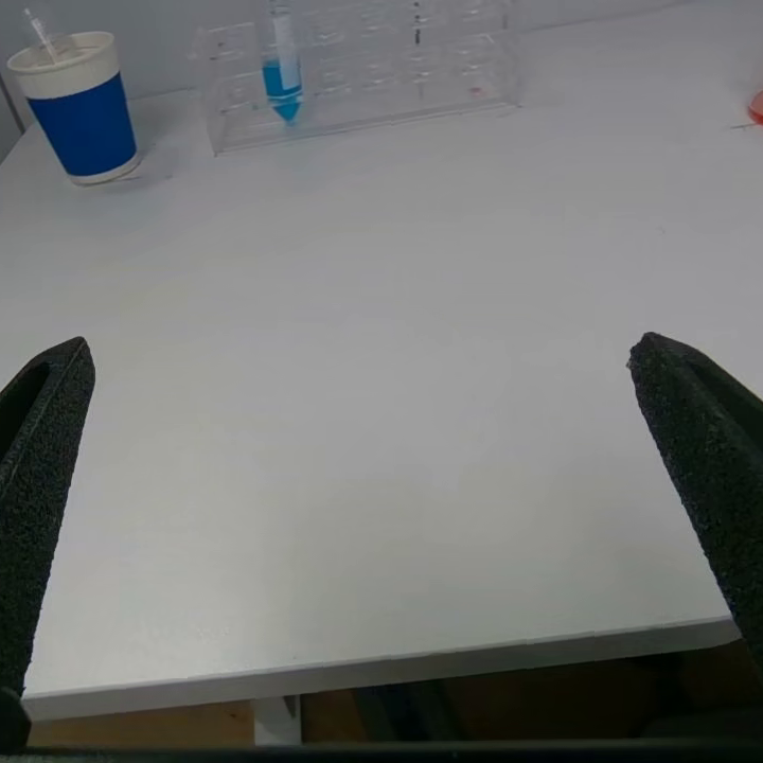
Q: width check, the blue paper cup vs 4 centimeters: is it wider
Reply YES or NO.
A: YES
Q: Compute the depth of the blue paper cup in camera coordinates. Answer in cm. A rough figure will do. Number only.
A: 48
